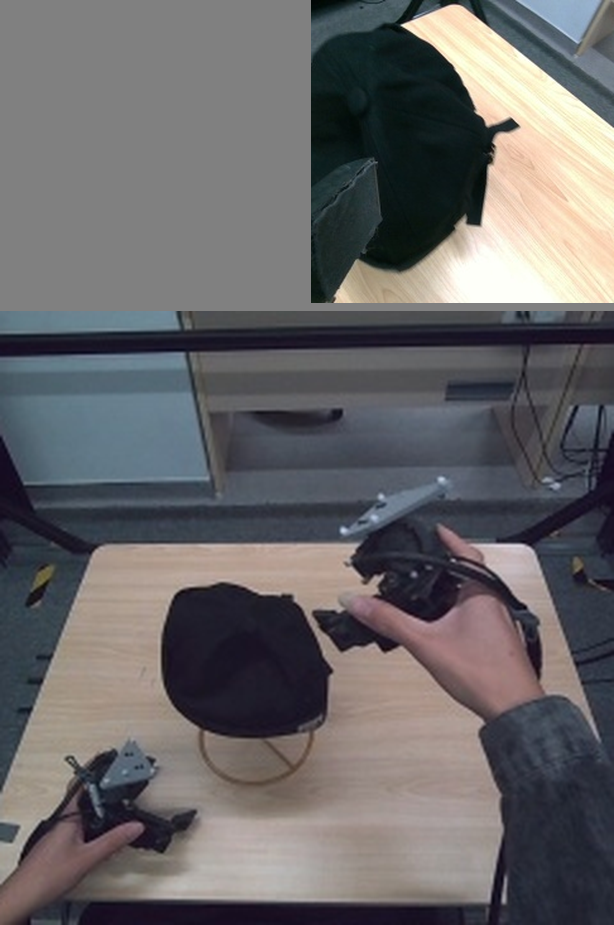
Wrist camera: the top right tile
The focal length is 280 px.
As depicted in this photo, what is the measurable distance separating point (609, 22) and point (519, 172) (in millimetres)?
1450

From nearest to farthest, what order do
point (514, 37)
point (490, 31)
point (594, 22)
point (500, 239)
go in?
point (500, 239)
point (490, 31)
point (594, 22)
point (514, 37)

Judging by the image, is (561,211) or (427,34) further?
(427,34)

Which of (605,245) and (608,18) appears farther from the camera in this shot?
(608,18)

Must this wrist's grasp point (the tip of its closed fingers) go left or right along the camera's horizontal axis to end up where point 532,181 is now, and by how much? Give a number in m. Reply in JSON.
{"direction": "right", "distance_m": 0.100}

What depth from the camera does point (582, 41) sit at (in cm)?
142.8

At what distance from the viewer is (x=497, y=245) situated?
1.264 feet

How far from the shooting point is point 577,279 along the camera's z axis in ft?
1.221

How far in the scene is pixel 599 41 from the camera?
1.594 meters

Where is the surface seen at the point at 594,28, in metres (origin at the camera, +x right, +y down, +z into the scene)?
(0.674, -0.629, 1.363)

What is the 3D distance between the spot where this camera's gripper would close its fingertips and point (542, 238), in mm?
325

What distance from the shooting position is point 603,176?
17.95 inches

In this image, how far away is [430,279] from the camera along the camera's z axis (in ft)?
1.172

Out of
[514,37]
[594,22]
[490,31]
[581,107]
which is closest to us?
[581,107]

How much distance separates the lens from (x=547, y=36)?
5.109ft

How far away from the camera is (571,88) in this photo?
4.549ft

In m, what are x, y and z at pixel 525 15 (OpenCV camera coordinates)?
(0.374, -0.812, 1.618)

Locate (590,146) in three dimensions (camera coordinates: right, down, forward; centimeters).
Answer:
(23.2, -0.8, 48.5)

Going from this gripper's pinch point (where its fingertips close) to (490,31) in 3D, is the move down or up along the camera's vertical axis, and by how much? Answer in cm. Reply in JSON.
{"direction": "up", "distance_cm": 28.2}

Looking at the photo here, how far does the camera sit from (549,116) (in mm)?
510

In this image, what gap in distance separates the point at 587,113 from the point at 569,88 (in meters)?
0.945

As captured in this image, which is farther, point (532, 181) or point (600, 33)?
point (600, 33)

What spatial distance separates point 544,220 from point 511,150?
4.95 inches

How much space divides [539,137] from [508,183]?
0.371 ft

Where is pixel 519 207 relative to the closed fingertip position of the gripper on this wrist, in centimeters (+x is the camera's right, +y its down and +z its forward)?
(7.4, 7.9, 30.4)

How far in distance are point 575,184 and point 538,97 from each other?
18.7 cm

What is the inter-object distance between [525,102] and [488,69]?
106 millimetres
